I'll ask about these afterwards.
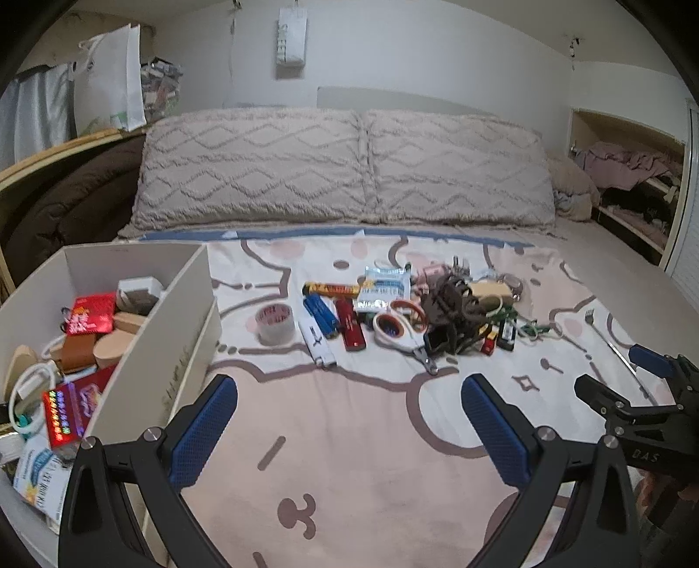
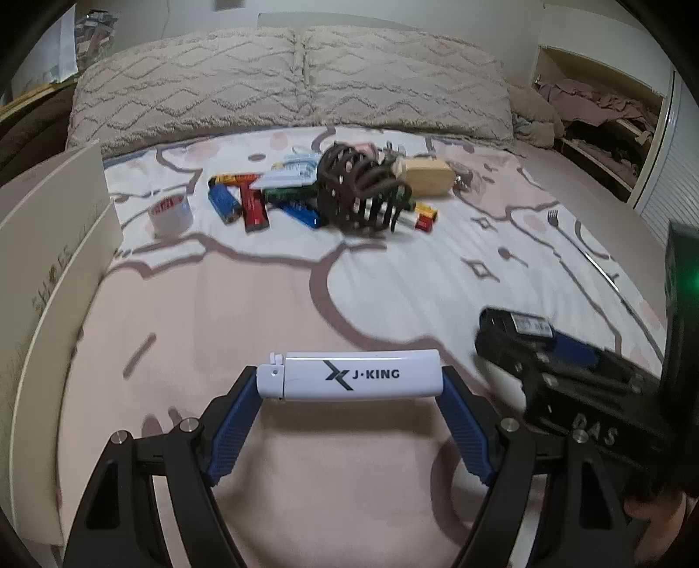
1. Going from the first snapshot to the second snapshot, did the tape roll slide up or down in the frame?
Up
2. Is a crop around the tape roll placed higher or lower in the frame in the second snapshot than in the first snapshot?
Higher
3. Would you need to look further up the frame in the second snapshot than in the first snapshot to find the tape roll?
Yes
